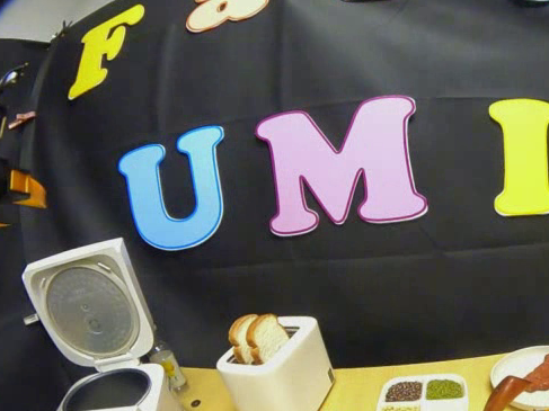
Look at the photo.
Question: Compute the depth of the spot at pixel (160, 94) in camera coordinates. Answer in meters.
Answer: 0.880 meters or so.

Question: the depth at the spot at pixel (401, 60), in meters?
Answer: It's about 0.718 meters away.

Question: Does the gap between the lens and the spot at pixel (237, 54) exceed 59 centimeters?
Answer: yes

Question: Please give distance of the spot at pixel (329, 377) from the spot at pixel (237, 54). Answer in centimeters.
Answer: I get 84.1 centimeters.

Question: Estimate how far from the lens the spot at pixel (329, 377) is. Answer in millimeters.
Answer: The spot at pixel (329, 377) sits about 627 millimeters away.

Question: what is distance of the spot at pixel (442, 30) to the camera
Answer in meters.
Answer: 0.690 meters or so.

